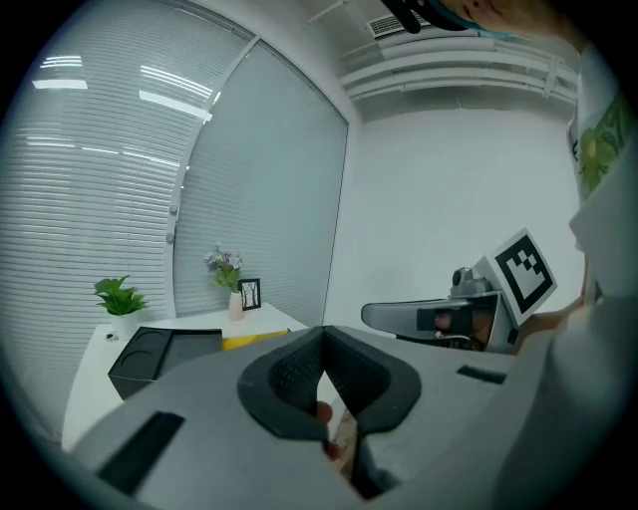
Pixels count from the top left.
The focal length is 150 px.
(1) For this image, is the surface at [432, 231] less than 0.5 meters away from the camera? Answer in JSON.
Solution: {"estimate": false}
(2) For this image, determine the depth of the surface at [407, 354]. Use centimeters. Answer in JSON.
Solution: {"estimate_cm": 6.1}
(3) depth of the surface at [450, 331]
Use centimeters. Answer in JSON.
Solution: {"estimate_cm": 9.0}
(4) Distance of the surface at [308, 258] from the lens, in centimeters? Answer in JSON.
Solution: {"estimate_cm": 109.5}
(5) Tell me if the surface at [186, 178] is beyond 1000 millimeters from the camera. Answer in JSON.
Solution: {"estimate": false}
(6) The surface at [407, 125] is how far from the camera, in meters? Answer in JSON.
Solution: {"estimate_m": 1.135}
